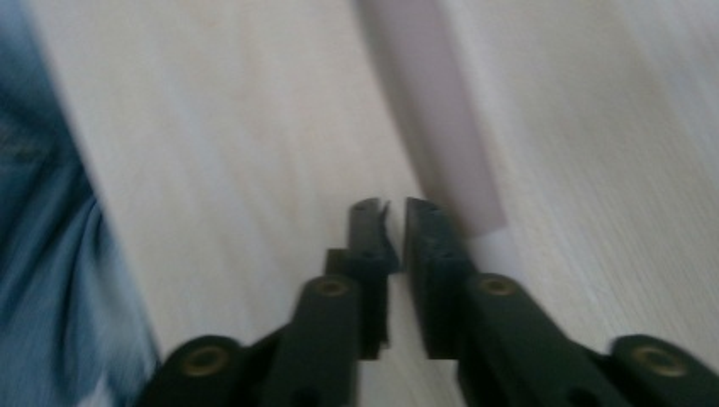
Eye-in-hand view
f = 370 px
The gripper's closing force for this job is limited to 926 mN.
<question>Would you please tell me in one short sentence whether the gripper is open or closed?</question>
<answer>The gripper is nearly closed, with only a narrow gap between its tips.</answer>
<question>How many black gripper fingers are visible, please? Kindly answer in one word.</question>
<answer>Two</answer>
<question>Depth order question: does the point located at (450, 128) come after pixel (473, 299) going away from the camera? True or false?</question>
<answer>True</answer>
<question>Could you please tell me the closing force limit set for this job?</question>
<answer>It is 926 mN.</answer>
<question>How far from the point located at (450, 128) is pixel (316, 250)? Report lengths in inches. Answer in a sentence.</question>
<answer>The distance from pixel (316, 250) to the point located at (450, 128) is 2.4 inches.</answer>
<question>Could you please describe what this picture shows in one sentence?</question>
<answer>A blurry close-up shows a black gripper over a light wood-grain surface with a flat mauve-grey strip on it and blue denim at the left edge.</answer>
